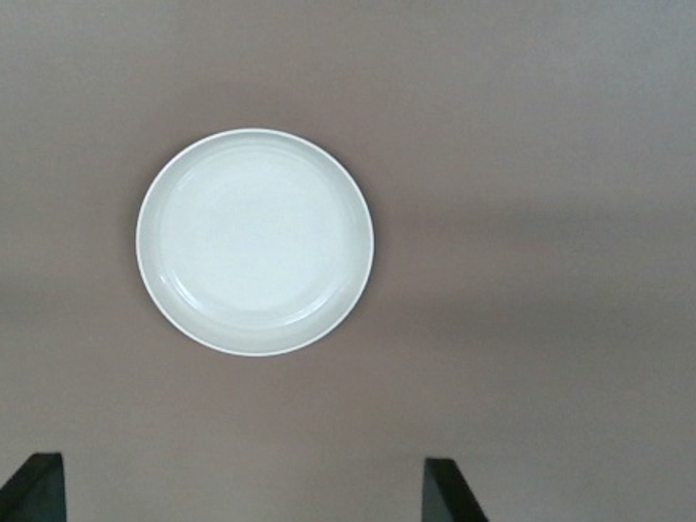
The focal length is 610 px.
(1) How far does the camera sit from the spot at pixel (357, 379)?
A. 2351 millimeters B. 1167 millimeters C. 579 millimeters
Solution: C
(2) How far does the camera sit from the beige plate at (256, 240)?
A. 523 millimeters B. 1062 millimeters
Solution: A
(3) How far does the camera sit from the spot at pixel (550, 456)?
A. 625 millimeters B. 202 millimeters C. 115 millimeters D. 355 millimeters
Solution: A
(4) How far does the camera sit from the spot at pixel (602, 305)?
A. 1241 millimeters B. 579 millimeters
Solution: B
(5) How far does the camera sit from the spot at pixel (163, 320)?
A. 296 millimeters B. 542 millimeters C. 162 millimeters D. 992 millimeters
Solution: B
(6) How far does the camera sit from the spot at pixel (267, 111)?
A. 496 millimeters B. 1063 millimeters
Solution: A
